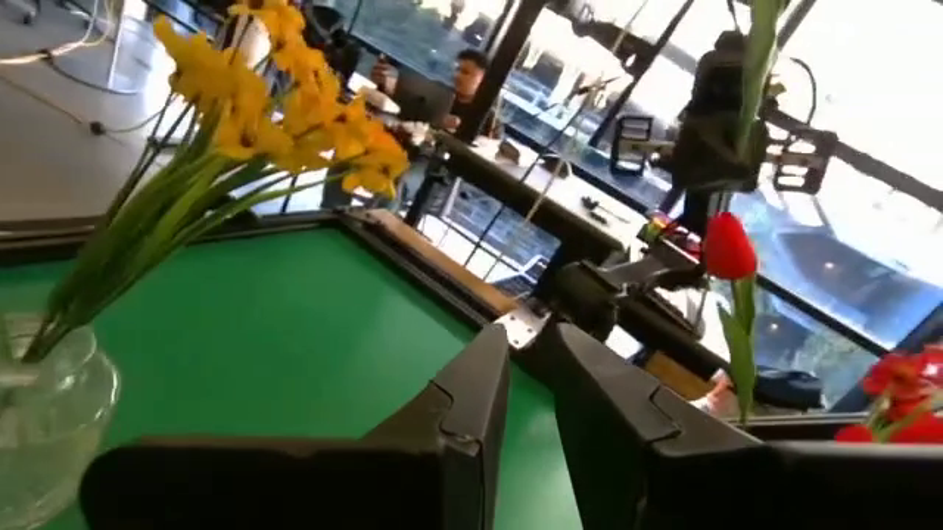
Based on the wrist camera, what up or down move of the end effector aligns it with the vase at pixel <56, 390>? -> 2.7 inches down
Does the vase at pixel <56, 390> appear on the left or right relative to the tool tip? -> left
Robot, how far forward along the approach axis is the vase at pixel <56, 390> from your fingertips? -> roughly 3.3 inches
